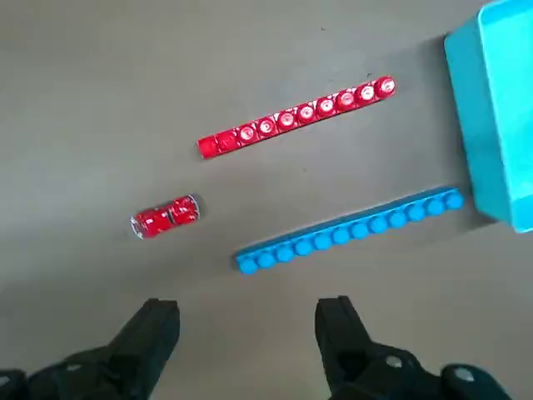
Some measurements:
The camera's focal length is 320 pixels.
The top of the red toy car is 3.6 centimeters above the work surface.
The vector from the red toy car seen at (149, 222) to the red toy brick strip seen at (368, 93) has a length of 39.6 centimeters.
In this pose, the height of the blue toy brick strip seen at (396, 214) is 5.3 centimeters.
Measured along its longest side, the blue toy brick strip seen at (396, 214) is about 37.9 centimeters.
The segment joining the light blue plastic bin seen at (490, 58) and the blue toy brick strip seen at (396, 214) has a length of 29.2 centimeters.
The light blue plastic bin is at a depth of 51.4 centimeters.
